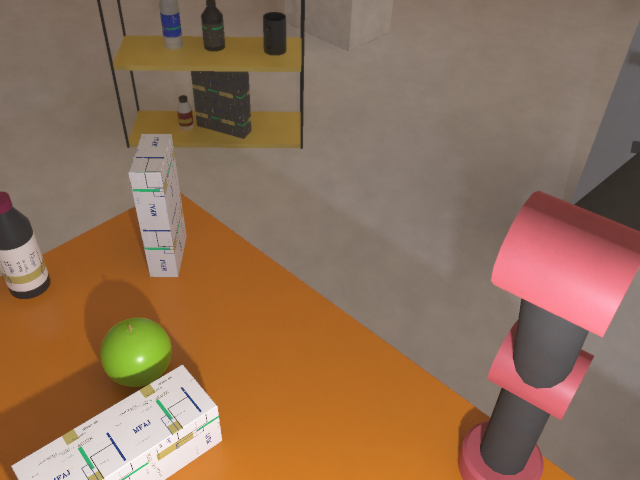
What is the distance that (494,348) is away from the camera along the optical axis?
5.313ft

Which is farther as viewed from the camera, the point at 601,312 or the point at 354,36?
the point at 354,36

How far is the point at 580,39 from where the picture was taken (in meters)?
2.96

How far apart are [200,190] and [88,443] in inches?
57.70

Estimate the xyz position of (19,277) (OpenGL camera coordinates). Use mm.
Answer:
(-393, -49, -844)

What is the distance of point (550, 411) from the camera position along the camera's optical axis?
562mm

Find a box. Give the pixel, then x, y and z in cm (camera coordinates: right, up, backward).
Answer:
(158, 204), at (-20.5, 4.5, -82.0)

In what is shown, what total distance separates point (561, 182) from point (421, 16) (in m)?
1.33

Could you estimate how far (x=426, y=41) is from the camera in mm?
2894

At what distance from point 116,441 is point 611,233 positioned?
1.659 feet

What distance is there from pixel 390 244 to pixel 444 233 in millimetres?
175

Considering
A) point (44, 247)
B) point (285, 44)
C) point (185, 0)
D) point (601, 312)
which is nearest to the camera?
point (601, 312)

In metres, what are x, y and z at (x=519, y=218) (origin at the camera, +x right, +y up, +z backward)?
(0.117, 0.013, -0.377)

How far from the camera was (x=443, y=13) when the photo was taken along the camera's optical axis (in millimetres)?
3126

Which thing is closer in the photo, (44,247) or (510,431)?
(510,431)

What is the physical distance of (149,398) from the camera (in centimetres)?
68.2

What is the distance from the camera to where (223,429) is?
28.95 inches

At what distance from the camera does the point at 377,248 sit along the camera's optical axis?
73.96 inches
